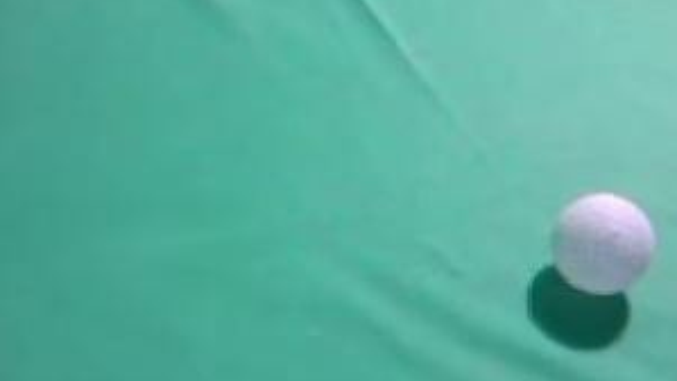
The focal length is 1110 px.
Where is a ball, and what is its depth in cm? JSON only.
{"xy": [605, 241], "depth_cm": 43.3}
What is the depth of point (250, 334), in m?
0.43
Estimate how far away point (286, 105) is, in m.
0.54
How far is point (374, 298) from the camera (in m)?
0.45
